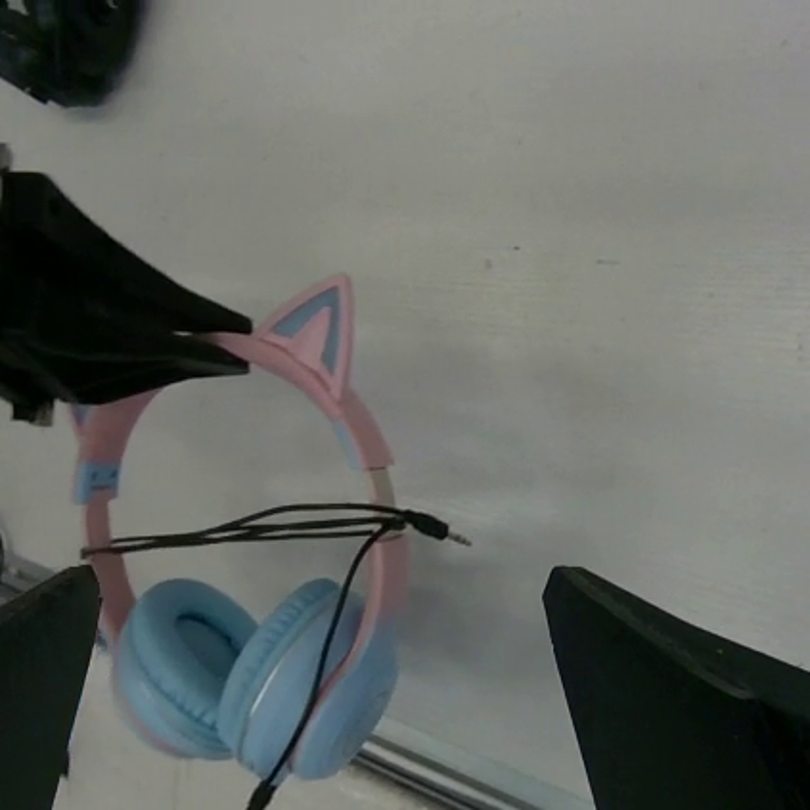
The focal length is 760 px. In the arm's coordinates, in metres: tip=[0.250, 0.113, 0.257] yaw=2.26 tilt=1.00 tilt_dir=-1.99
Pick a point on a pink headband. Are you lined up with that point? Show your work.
Pink headband: at (305, 343)
Going straight down, the gripper lands at: (640, 514)
Error right in the image ≈ -0.104 m
Error up in the image ≈ 0.077 m
Image right, in the arm's axes = (cos(yaw), sin(yaw)) = (cos(2.26), sin(2.26)) = (-0.636, 0.772)
Image up, in the arm's axes = (-sin(yaw), cos(yaw)) = (-0.772, -0.636)
Move = error right · image right + error up · image up = -0.104 · (-0.636, 0.772) + 0.077 · (-0.772, -0.636) = (0.007, -0.129) m
Goal = tip + move = (0.250, 0.113) + (0.007, -0.129) = (0.257, -0.016) m
Distance to move = √(0.007² + (-0.129)²) = 0.129 m
Lined up (within 0.02 m)? 0.129 ≥ 0.02, so no
